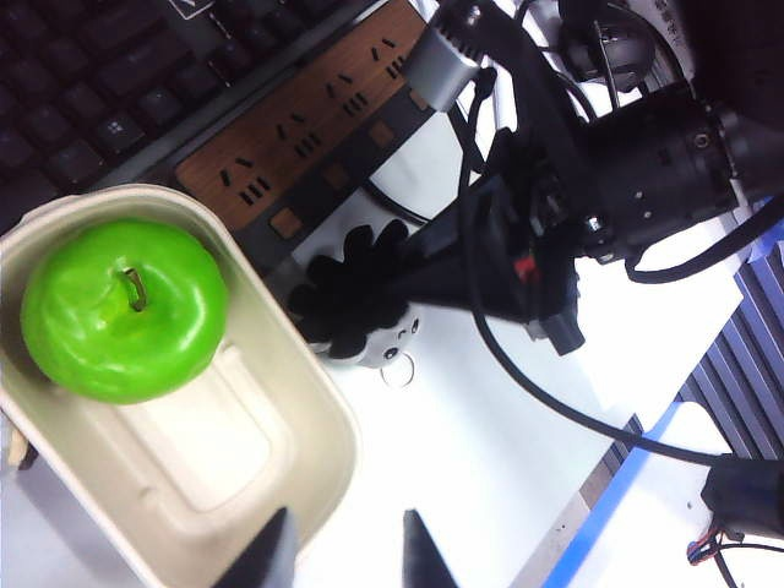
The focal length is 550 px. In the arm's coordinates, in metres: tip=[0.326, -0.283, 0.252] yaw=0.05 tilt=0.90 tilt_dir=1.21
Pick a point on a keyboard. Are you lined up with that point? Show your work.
Keyboard: pixel (86, 86)
Going straight down, the gripper lands at: (183, 475)
Error right in the picture ≈ -0.071 m
Error up in the picture ≈ 0.168 m
Picture right, in the arm's axes = (cos(yaw), sin(yaw)) = (cos(0.05), sin(0.05)) = (0.999, 0.050)
Picture up, in the arm's axes = (-sin(yaw), cos(yaw)) = (-0.050, 0.999)
Move = error right · picture right + error up · picture up = -0.071 · (0.999, 0.050) + 0.168 · (-0.050, 0.999) = (-0.079, 0.164) m
New position = tip + move = (0.326, -0.283) + (-0.079, 0.164) = (0.247, -0.119) m
Distance to move = √((-0.079)² + 0.164²) = 0.182 m
Lined up (within 0.02 m)? 0.182 ≥ 0.02, so no
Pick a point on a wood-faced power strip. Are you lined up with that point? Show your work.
Wood-faced power strip: pixel (306, 135)
Going straight down, the gripper lands at: (183, 475)
Error right in the picture ≈ 0.035 m
Error up in the picture ≈ 0.183 m
Picture right, in the arm's axes = (cos(yaw), sin(yaw)) = (cos(0.05), sin(0.05)) = (0.999, 0.050)
Picture up, in the arm's axes = (-sin(yaw), cos(yaw)) = (-0.050, 0.999)
Move = error right · picture right + error up · picture up = 0.035 · (0.999, 0.050) + 0.183 · (-0.050, 0.999) = (0.026, 0.185) m
New position = tip + move = (0.326, -0.283) + (0.026, 0.185) = (0.352, -0.098) m
Distance to move = √(0.026² + 0.185²) = 0.187 m
Lined up (within 0.02 m)? 0.187 ≥ 0.02, so no
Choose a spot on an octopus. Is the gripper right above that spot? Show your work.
Octopus: pixel (374, 347)
Going straight down, the gripper lands at: (183, 475)
Error right in the picture ≈ 0.081 m
Error up in the picture ≈ 0.068 m
Picture right, in the arm's axes = (cos(yaw), sin(yaw)) = (cos(0.05), sin(0.05)) = (0.999, 0.050)
Picture up, in the arm's axes = (-sin(yaw), cos(yaw)) = (-0.050, 0.999)
Move = error right · picture right + error up · picture up = 0.081 · (0.999, 0.050) + 0.068 · (-0.050, 0.999) = (0.078, 0.072) m
New position = tip + move = (0.326, -0.283) + (0.078, 0.072) = (0.404, -0.211) m
Distance to move = √(0.078² + 0.072²) = 0.106 m
Lined up (within 0.02 m)? 0.106 ≥ 0.02, so no
